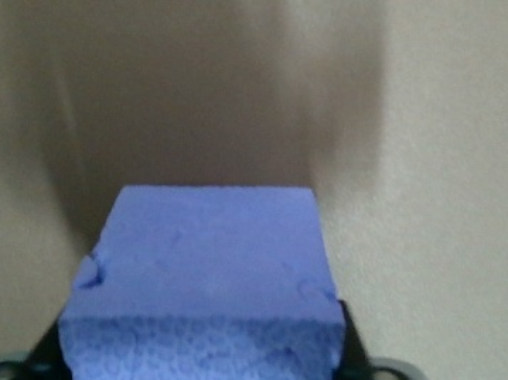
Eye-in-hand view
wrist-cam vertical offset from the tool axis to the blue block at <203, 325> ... up 2.7cm
